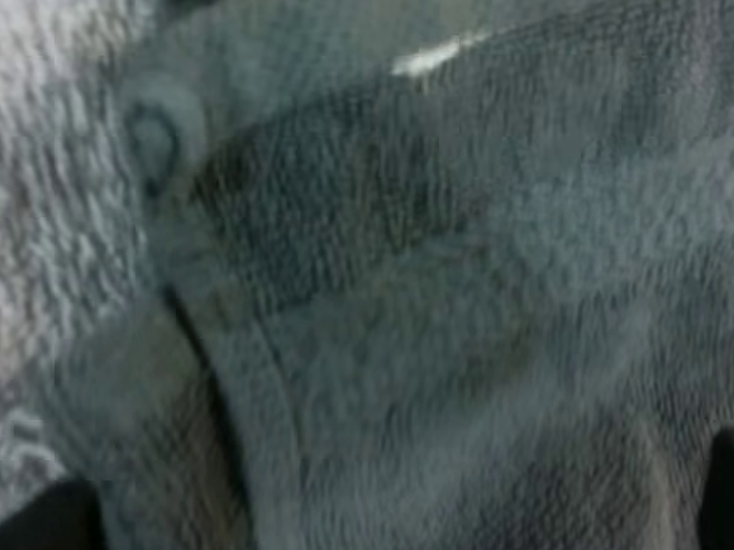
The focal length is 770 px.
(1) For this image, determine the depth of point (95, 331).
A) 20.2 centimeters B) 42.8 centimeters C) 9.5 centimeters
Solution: C) 9.5 centimeters
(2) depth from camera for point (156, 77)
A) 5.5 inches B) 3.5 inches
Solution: B) 3.5 inches
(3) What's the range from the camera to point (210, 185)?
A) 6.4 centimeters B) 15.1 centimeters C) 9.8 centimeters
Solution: C) 9.8 centimeters
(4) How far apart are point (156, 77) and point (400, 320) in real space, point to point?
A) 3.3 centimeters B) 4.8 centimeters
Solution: B) 4.8 centimeters
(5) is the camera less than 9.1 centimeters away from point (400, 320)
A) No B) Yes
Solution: A) No
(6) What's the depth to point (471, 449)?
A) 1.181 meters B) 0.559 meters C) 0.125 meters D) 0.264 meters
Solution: C) 0.125 meters
